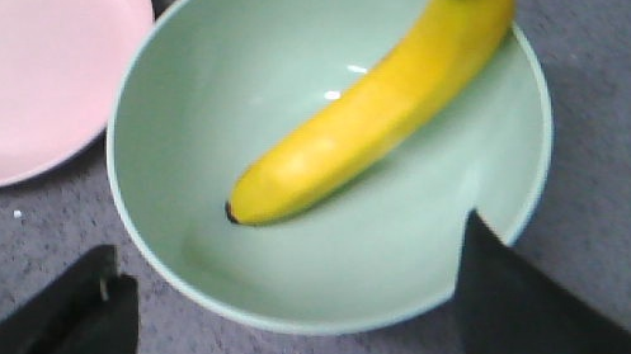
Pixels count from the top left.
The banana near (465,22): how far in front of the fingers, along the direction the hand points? About 17.0 centimeters
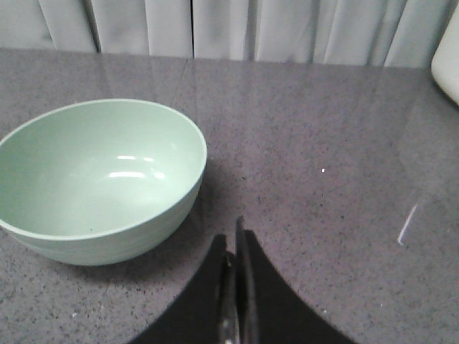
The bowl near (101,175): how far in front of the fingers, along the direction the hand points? About 28.2 centimeters
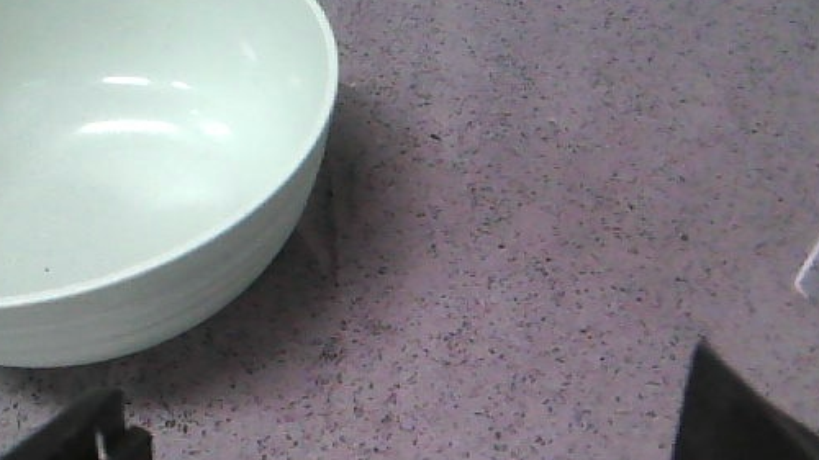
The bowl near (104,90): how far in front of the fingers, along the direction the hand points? About 26.7 centimeters
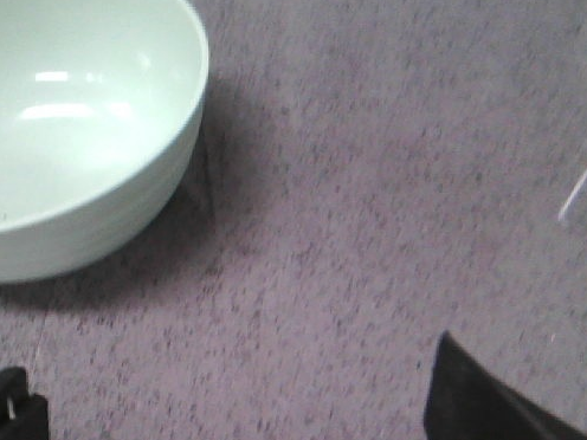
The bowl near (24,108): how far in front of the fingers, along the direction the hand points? About 26.5 centimeters
